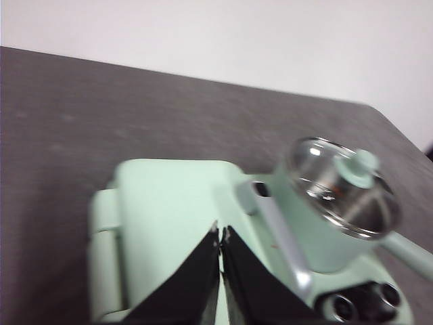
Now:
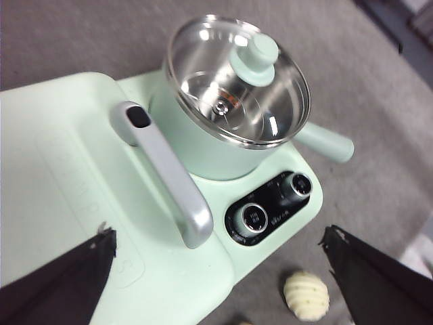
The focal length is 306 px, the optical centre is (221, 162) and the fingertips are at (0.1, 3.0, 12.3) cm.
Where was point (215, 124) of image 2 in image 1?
[322, 206]
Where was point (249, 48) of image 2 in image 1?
[353, 159]
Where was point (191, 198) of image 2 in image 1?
[297, 259]
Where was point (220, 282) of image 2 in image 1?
out of view
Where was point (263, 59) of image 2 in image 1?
[365, 165]
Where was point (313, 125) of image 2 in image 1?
[401, 236]
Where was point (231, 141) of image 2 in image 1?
[332, 222]
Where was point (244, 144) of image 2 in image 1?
[343, 228]
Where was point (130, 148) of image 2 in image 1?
[247, 218]
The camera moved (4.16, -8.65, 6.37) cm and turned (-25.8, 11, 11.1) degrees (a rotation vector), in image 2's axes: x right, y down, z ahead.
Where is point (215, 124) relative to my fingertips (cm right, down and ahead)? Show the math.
In image 1: (322, 206)
Lens distortion: small
Without the rotation = (322, 206) rotated by (25.8, -11, -11.1) degrees = (256, 51)
Parallax in y = 51 - 124 = -73 px
Pixels from centre = 51 - 162 = -111 px
Depth = (focal length * move down - pixels from centre * move ahead) / parallax = (306 * (-8.65) - (-111) * 6.37) / (-73) = (-2646.9 - (-707.07)) / (-73) = -1939.83 / (-73) = 26.6 cm
Right of the camera = (x - centre x) * depth / focal length = (215 - 221) * 26.6 / 306 = -0.5 cm
Down from the camera = (y - centre y) * depth / focal length = (124 - 162) * 26.6 / 306 = -3.3 cm
Offset = (right, down, depth) - fingertips = (-0.5, -3.3, 26.6) - (0.1, 3.0, 12.3) = (-0.6, -6.3, 14.3) cm
Between the fingers? no
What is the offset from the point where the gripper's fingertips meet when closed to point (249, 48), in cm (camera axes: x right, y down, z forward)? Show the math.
In image 1: (353, 159)
Lens distortion: small
Without the rotation = (353, 159) rotated by (25.8, -11, -11.1) degrees = (282, -7)
Parallax in y = -7 - 48 = -55 px
Pixels from centre = -7 - 162 = -169 px
Depth = (focal length * move down - pixels from centre * move ahead) / parallax = (306 * (-8.65) - (-169) * 6.37) / (-55) = (-2646.9 - (-1076.53)) / (-55) = -1570.37 / (-55) = 28.6 cm
Right of the camera = (x - centre x) * depth / focal length = (249 - 221) * 28.6 / 306 = 2.6 cm
Down from the camera = (y - centre y) * depth / focal length = (48 - 162) * 28.6 / 306 = -10.7 cm
Offset = (right, down, depth) - fingertips = (2.6, -10.7, 28.6) - (0.1, 3.0, 12.3) = (2.5, -13.7, 16.3) cm
Between the fingers? no
